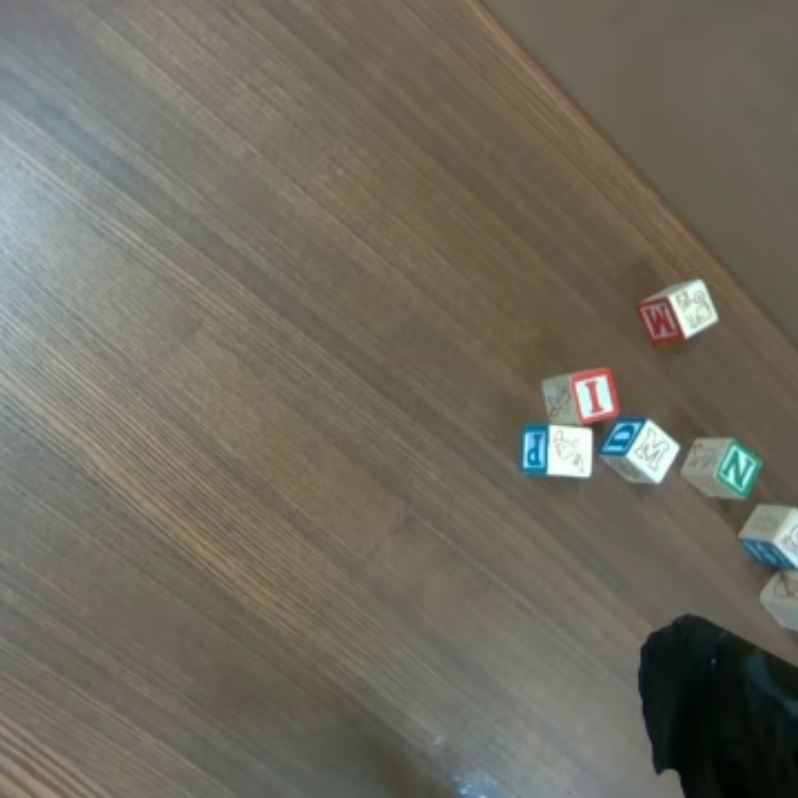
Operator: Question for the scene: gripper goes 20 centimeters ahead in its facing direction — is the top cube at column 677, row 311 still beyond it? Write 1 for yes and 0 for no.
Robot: 1
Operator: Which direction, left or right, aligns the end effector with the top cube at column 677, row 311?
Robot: Measured against the claw, the top cube at column 677, row 311 lies right.
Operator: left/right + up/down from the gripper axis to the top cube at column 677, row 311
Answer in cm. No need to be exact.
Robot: The in-plane displacement from the gripper axis to the top cube at column 677, row 311 amounts to 23 centimeters to the right and 8 centimeters down.
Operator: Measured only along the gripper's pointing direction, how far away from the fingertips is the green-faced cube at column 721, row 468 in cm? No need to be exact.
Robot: Along where the gripper points, the separation between its tips and the green-faced cube at column 721, row 468 is 32 centimeters.
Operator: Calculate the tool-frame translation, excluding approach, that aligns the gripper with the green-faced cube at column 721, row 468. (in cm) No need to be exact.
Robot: To center the green-faced cube at column 721, row 468 on the tool axis, the gripper moves 26 centimeters to the right and 17 centimeters down.
